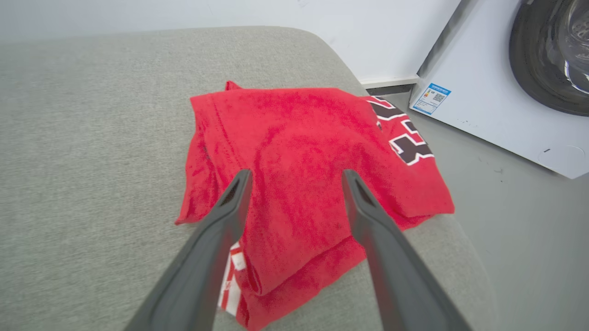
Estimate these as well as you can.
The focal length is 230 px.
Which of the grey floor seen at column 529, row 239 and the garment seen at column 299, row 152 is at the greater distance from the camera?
The grey floor sits farther back.
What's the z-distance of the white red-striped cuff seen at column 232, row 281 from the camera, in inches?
Maybe 5.6 in.
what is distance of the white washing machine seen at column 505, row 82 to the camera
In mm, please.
Depth: 725 mm.
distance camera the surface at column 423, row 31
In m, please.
Estimated at 0.685 m.
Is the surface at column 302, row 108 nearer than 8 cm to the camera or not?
nope
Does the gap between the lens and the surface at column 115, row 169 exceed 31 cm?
nope
